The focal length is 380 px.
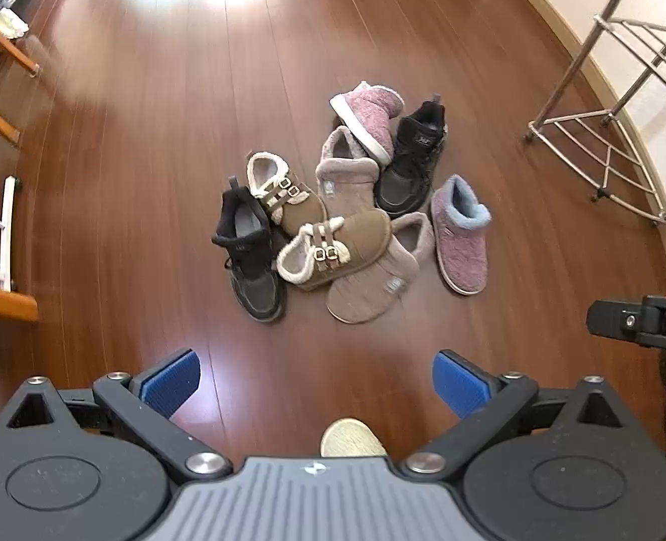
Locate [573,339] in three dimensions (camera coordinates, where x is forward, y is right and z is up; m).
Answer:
(0.720, 0.558, -0.157)

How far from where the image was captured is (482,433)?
69mm

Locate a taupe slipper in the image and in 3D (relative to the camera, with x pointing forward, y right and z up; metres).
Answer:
(375, 280), at (0.725, 0.083, -0.019)

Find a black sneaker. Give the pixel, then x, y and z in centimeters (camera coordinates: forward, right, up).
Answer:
[250,255], at (69.8, -15.8, 2.9)

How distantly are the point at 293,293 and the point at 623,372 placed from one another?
2.769 feet

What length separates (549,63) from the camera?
0.891m

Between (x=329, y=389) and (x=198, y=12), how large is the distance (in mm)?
1210

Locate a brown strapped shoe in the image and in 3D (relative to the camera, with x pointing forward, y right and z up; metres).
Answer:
(335, 250), at (0.696, 0.004, 0.038)

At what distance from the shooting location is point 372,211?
0.697m

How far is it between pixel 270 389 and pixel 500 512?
2.346ft

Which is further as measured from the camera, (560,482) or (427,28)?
(427,28)

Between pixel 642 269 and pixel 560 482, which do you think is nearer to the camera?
pixel 560 482

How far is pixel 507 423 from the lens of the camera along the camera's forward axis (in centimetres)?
7.3

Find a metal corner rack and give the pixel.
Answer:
[618, 105]

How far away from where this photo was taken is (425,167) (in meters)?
0.742

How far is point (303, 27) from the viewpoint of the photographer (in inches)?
36.16

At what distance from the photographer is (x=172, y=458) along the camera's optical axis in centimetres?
6.0

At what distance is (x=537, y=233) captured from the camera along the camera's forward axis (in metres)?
0.765

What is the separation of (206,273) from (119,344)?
0.276 metres

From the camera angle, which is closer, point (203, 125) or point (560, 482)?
point (560, 482)

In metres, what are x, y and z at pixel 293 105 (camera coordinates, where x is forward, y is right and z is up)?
(0.858, -0.098, 0.411)

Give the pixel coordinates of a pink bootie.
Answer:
(461, 235)
